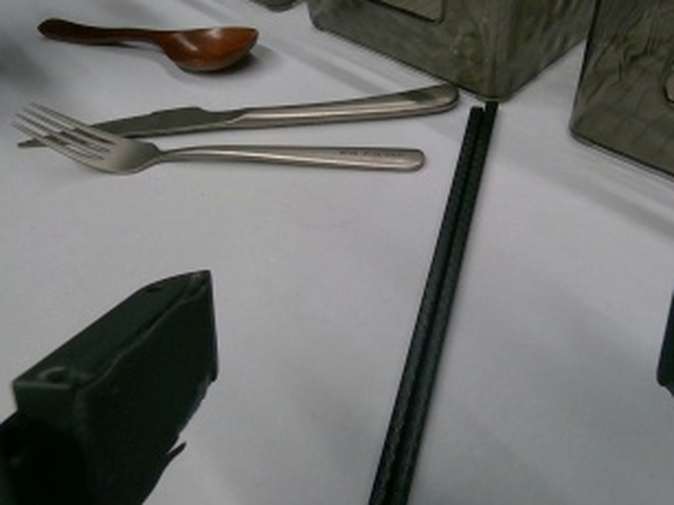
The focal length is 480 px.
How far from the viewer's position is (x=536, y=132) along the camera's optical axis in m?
0.208

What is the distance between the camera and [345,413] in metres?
0.145

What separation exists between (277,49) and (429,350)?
0.731 ft

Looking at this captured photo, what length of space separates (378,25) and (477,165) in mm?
108

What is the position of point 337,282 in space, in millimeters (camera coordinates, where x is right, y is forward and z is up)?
(1, 177, -11)

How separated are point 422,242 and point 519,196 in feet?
0.148

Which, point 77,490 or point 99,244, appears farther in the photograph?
point 99,244

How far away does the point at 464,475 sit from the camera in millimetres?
127

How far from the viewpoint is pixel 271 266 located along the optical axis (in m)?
0.188

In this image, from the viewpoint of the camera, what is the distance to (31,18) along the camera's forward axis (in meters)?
0.387

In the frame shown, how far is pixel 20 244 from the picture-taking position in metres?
0.222

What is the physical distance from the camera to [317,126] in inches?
9.42

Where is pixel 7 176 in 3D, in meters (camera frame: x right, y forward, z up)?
(-0.164, 0.257, 0.038)

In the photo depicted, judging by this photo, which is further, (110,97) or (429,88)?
(110,97)

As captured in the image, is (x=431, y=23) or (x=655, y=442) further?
(x=431, y=23)

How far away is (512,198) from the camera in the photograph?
186mm

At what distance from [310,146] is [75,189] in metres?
0.114

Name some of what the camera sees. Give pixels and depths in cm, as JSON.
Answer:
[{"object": "chopsticks", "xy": [440, 286], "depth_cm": 16.6}]
